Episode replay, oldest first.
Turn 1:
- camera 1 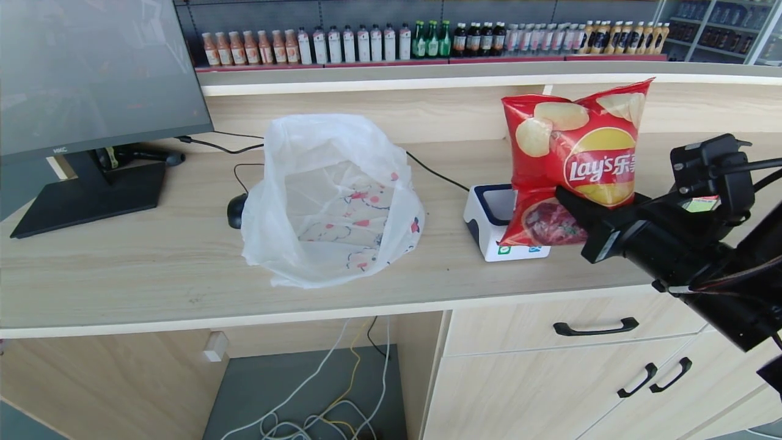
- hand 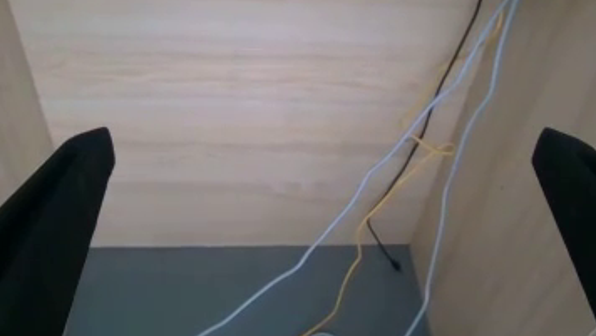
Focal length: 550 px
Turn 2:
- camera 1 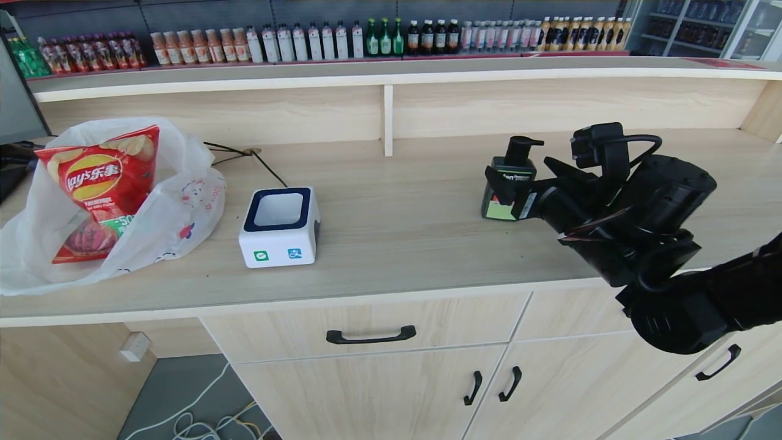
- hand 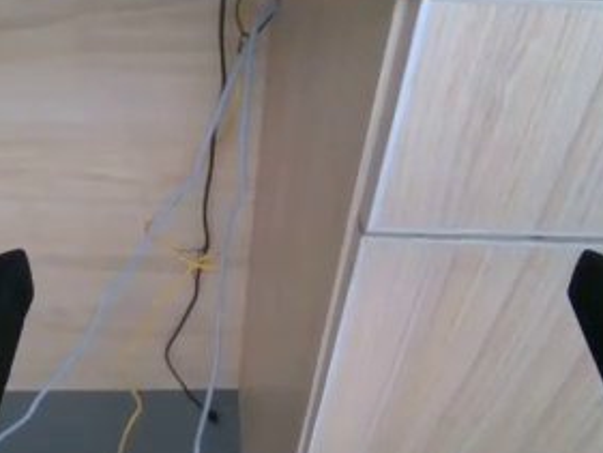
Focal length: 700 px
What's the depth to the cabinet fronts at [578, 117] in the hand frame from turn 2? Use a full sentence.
The cabinet fronts at [578, 117] in the hand frame from turn 2 is at a depth of 328 millimetres.
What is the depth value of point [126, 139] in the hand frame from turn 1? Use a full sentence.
Along the camera's viewing axis, point [126, 139] in the hand frame from turn 1 is 991 millimetres out.
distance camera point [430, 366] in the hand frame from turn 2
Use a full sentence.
Point [430, 366] in the hand frame from turn 2 has a depth from the camera of 435 millimetres.
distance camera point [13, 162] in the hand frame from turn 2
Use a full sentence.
From where the picture was taken, point [13, 162] in the hand frame from turn 2 is about 892 millimetres away.
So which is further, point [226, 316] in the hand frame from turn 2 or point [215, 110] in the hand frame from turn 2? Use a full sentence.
Out of point [226, 316] in the hand frame from turn 2 and point [215, 110] in the hand frame from turn 2, the one further from the camera is point [226, 316] in the hand frame from turn 2.
